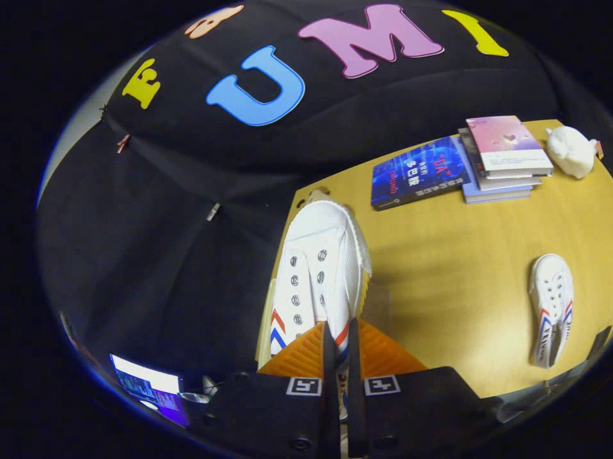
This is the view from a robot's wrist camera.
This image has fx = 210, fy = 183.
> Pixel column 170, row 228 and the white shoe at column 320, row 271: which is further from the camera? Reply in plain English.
Of pixel column 170, row 228 and the white shoe at column 320, row 271, the one sitting further away is pixel column 170, row 228.
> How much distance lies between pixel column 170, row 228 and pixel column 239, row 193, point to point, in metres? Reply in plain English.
Pixel column 170, row 228 and pixel column 239, row 193 are 0.407 m apart.
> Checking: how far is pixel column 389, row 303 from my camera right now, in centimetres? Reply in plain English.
Looking through the camera, pixel column 389, row 303 is about 38.6 cm away.
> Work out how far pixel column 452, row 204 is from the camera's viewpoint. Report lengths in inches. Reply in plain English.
Measured from the camera, pixel column 452, row 204 is 15.6 in away.
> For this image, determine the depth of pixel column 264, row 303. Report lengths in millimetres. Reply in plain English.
From where the picture was taken, pixel column 264, row 303 is about 985 mm away.
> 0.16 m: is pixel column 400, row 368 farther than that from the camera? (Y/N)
N
